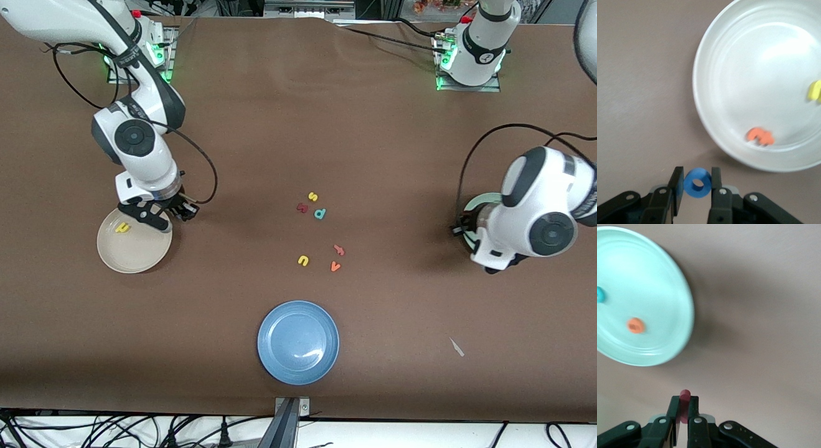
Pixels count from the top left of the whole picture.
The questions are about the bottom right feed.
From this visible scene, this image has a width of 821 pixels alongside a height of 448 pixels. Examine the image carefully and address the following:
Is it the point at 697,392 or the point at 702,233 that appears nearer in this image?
the point at 702,233

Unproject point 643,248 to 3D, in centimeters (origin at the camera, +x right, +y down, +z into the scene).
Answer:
(-8.3, -11.1, 22.2)

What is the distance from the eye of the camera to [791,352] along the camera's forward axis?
10.56 inches

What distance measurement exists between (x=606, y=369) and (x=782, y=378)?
0.32 metres

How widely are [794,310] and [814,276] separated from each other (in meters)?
0.04

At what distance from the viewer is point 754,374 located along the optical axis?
0.29m

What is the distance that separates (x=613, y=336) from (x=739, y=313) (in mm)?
204

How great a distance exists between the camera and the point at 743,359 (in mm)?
284

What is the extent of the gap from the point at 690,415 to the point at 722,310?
160 millimetres

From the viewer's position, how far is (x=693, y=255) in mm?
225

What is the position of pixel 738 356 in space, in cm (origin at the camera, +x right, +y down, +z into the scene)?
(4.5, 3.1, 28.3)

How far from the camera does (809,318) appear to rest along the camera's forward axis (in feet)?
0.80

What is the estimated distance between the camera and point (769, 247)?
212 millimetres

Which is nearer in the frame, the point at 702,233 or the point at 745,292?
the point at 702,233

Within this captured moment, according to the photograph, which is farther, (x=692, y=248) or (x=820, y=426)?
(x=820, y=426)

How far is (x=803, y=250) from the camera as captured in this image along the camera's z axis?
210 millimetres

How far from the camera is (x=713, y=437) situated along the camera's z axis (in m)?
0.11
